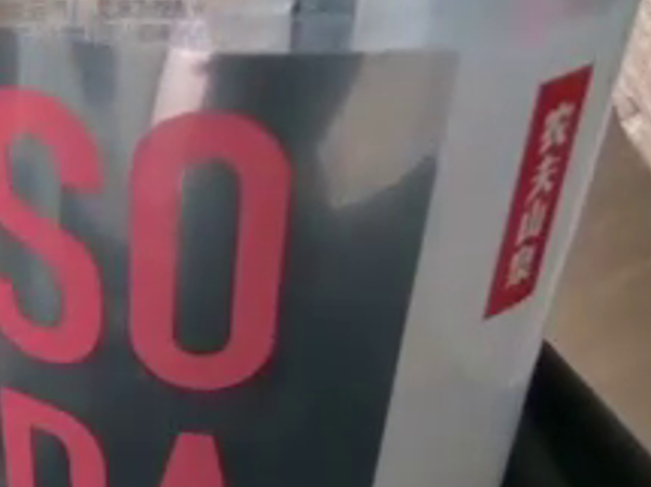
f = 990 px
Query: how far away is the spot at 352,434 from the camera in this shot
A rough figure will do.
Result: 8 centimetres.
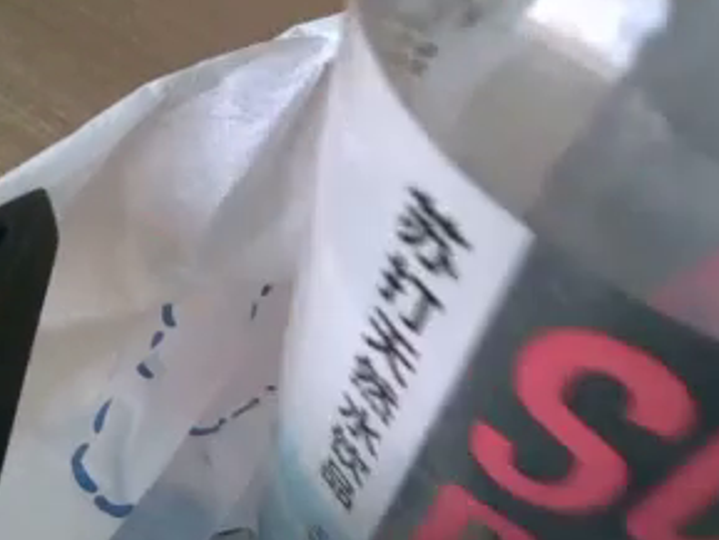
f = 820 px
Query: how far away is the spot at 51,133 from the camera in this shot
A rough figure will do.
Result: 23 centimetres.
